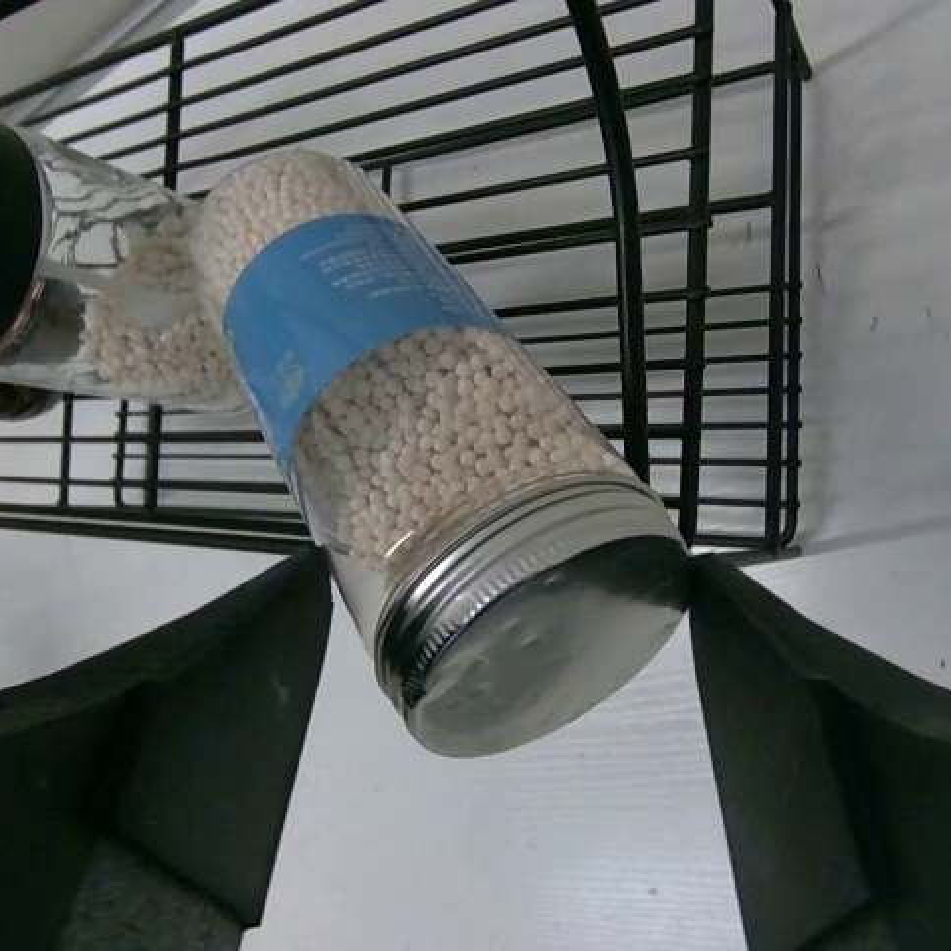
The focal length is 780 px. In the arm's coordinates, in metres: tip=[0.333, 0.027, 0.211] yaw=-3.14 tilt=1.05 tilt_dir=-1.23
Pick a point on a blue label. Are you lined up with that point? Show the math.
Blue label: pixel (343, 286)
Spot straight below the gripper: (508, 569)
Error right in the image ~ -0.031 m
Error up in the image ~ 0.056 m
Image right, in the arm's axes = (cos(yaw), sin(yaw)) = (cos(-3.14), sin(-3.14)) = (-1.000, -0.002)
Image up, in the arm's axes = (-sin(yaw), cos(yaw)) = (0.002, -1.000)
Move = error right * image right + error up * image up = -0.031 * (-1.000, -0.002) + 0.056 * (0.002, -1.000) = (0.031, -0.056) m
Target = tip + move = (0.333, 0.027) + (0.031, -0.056) = (0.364, -0.029) m
Distance to move = sqrt(0.031**2 + (-0.056)**2) = 0.064 m
Lined up (within 0.02 m)? 0.064 >= 0.02, so no
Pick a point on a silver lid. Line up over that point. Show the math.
Silver lid: pixel (541, 609)
Spot straight below the gripper: (508, 569)
Error right in the image ~ 0.020 m
Error up in the image ~ -0.005 m
Image right, in the arm's axes = (cos(yaw), sin(yaw)) = (cos(-3.14), sin(-3.14)) = (-1.000, -0.002)
Image up, in the arm's axes = (-sin(yaw), cos(yaw)) = (0.002, -1.000)
Move = error right * image right + error up * image up = 0.020 * (-1.000, -0.002) + (-0.005) * (0.002, -1.000) = (-0.020, 0.005) m
Target = tip + move = (0.333, 0.027) + (-0.020, 0.005) = (0.313, 0.032) m
Distance to move = sqrt((-0.020)**2 + 0.005**2) = 0.021 m
Lined up to begin with (within 0.02 m)? 0.021 >= 0.02, so no
